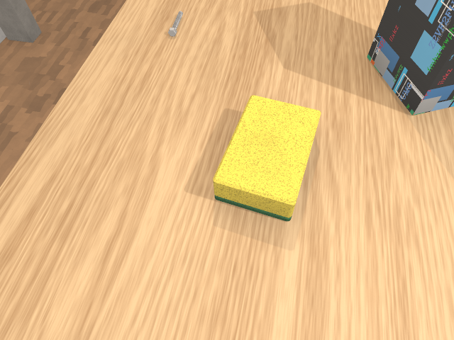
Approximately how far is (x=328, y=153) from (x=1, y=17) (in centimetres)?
173.5

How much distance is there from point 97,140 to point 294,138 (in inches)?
7.45

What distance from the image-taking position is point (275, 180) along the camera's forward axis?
0.267 meters

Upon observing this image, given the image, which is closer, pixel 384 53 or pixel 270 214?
pixel 270 214

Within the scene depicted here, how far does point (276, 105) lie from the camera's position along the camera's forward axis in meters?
0.313

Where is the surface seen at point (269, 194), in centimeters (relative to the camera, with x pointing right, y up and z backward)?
(3.2, -1.9, -26.1)

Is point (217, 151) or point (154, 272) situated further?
point (217, 151)

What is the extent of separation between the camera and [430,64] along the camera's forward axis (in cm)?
30.7

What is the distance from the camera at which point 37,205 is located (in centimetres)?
29.5

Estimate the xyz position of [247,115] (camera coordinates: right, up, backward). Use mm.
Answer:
(18, 49, -307)

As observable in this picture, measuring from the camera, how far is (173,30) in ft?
1.376

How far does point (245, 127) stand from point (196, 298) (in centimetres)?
14.5

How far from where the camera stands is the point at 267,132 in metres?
0.295

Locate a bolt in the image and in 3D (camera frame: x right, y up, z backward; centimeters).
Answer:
[175, 25], at (-6.4, 18.2, -42.8)

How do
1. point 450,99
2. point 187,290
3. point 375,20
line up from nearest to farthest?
point 187,290, point 450,99, point 375,20

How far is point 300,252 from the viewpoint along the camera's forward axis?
267 mm

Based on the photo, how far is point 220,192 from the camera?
280 millimetres

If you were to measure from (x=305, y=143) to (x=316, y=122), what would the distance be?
27 millimetres
